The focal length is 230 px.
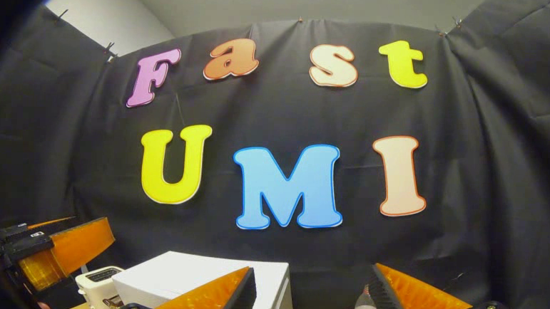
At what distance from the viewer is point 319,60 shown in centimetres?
79.5

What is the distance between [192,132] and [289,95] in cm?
36.9

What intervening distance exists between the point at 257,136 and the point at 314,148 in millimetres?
196

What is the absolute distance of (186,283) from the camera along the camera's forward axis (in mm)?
414

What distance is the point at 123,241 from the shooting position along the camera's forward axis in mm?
730

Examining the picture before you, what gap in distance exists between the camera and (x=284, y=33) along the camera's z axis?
0.839m

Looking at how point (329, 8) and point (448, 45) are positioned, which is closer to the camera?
point (448, 45)

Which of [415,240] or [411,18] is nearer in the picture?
[415,240]

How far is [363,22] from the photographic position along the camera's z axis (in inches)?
32.28

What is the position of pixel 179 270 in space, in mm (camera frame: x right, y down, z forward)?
(-266, 333, 488)

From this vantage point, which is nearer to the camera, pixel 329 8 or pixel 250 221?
pixel 250 221

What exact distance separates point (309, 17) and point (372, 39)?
33.4 centimetres

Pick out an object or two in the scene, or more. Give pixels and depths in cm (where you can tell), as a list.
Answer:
- microwave oven (180, 273): 46.9 cm
- toaster (98, 287)

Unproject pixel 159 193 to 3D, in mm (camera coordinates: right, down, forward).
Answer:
(-428, 148, 748)

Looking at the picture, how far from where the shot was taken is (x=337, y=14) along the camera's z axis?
34.49 inches

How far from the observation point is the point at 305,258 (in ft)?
2.113

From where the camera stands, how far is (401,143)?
68.1 cm

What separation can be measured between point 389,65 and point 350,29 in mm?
266
